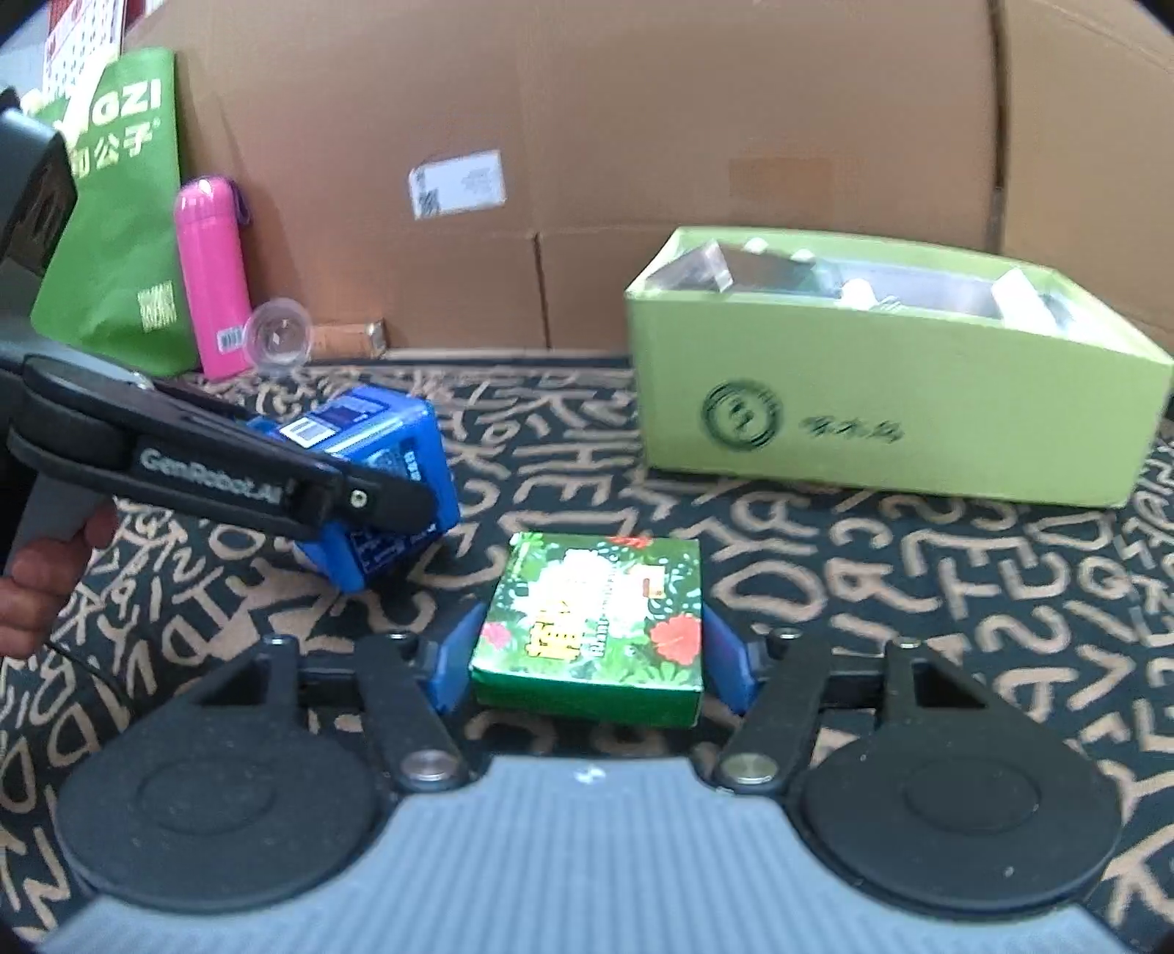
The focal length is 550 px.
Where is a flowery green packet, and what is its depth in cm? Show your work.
Location: (599, 617)
Edge pixels: (482, 624), (702, 635)
Apparent size = sqrt((702 - 482)^2 + (635 - 624)^2) = 220 px
Real size ≈ 5.0 cm
Depth = focal length * real size / apparent size = 550 * 5.0 / 220 = 12.5 cm
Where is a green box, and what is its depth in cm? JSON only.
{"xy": [888, 412], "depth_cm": 19.4}
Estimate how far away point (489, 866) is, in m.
0.041
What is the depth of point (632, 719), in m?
0.112
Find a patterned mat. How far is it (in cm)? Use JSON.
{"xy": [881, 588], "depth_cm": 17.9}
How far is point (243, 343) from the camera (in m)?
0.392
